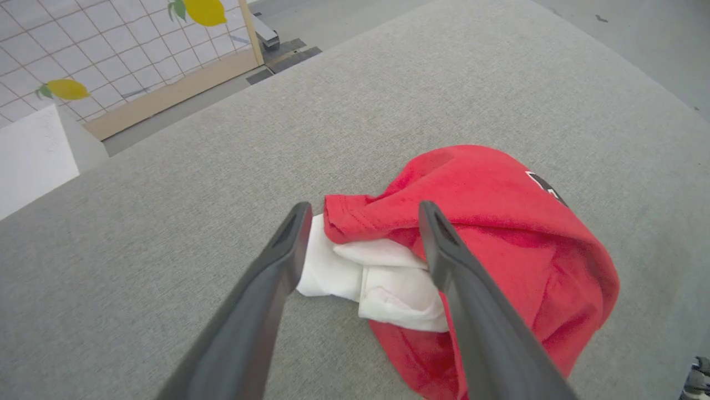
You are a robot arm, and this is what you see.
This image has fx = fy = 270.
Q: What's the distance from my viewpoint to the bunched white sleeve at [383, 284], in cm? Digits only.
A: 16.7
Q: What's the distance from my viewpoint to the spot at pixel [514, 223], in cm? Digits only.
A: 15.2
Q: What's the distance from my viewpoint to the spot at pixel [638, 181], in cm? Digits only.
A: 26.2
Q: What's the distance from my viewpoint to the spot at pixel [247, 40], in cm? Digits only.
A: 71.7
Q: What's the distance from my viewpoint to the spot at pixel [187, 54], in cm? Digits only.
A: 64.4
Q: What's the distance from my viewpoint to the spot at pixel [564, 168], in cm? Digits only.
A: 25.7
